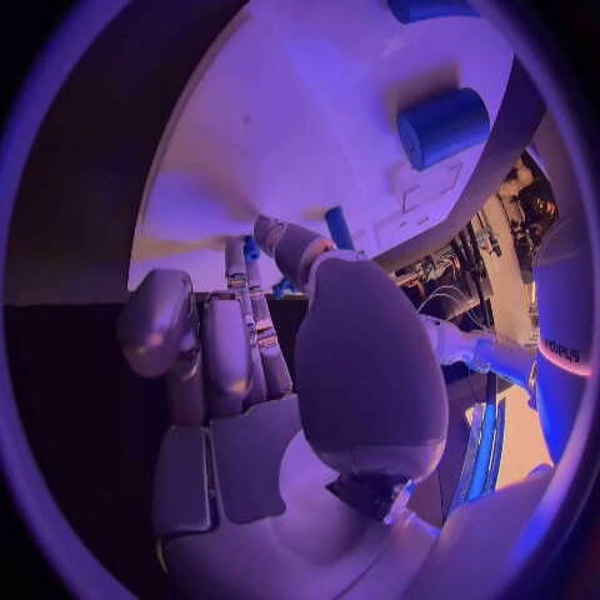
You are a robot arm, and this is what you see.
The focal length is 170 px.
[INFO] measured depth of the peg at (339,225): 12.6 centimetres
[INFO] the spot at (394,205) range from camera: 16.3 centimetres
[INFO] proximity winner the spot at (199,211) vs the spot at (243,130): the spot at (243,130)
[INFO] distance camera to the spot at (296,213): 13.7 centimetres
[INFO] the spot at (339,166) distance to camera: 10.3 centimetres
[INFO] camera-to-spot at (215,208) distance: 9.8 centimetres
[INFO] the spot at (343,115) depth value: 6.9 centimetres
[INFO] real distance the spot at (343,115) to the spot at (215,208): 9.0 centimetres
